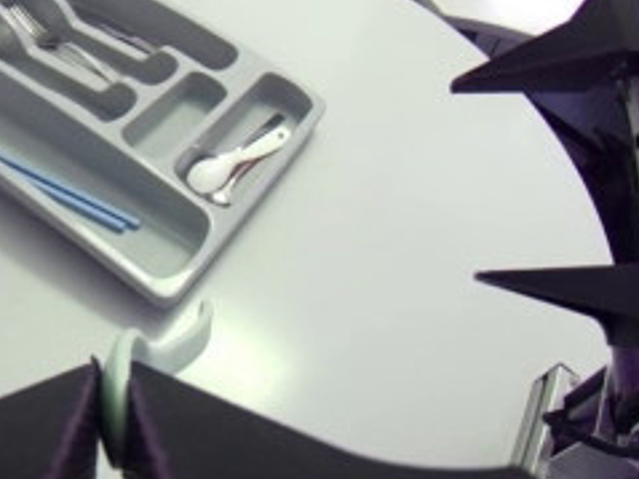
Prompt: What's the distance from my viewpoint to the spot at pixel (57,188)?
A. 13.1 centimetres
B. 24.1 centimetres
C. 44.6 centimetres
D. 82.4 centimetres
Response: C

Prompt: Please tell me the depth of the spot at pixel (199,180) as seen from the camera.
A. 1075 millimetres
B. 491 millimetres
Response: B

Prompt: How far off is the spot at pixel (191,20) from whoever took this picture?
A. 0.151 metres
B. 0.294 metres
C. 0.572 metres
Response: C

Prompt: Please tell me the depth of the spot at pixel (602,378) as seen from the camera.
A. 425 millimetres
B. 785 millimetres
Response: A

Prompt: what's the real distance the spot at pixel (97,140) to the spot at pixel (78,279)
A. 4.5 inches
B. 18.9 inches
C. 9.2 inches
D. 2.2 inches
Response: A

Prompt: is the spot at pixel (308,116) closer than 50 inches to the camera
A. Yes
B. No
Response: A

